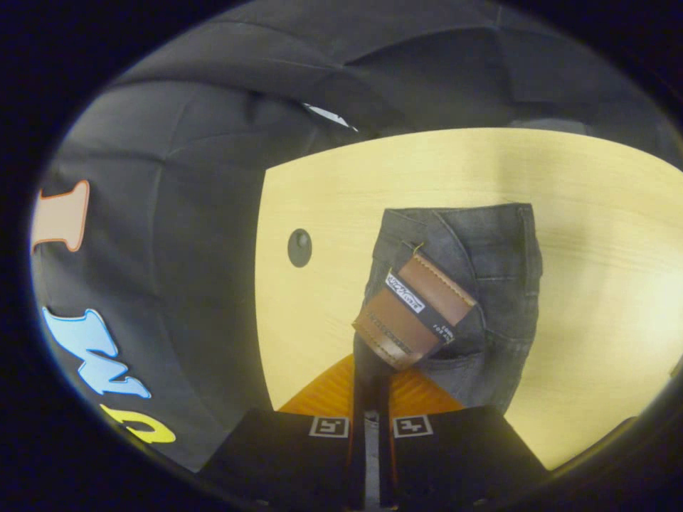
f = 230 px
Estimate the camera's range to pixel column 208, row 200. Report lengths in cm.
about 43.8cm
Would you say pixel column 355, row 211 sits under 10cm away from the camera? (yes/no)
no
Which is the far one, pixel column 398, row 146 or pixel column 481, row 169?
pixel column 398, row 146
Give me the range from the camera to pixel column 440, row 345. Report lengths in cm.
about 10.2cm
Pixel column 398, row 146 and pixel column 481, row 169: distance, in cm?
about 8.4cm
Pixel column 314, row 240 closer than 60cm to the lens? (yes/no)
yes
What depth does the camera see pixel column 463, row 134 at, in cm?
about 14.8cm
